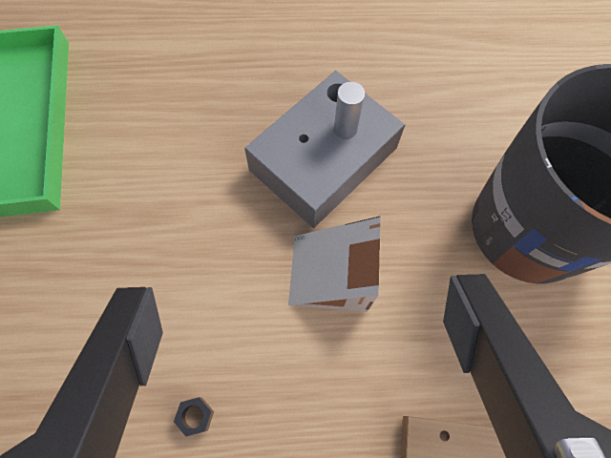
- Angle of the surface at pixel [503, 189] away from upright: 3 degrees
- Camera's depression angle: 69 degrees
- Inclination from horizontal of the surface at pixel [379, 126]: 0 degrees
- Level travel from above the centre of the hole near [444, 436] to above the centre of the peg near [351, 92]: 19.8 centimetres
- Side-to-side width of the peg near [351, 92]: 1.6 centimetres
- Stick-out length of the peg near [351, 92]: 3.9 centimetres
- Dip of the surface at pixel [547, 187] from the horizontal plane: 89 degrees
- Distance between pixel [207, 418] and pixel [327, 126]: 19.8 centimetres
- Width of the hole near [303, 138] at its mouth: 0.7 centimetres
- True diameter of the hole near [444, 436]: 0.6 centimetres
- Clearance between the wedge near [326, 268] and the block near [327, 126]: 0.7 centimetres
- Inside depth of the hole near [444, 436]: 0.4 centimetres
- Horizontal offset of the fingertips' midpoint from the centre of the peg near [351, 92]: 15.4 centimetres
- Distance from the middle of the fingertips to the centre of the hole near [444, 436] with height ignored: 9.1 centimetres
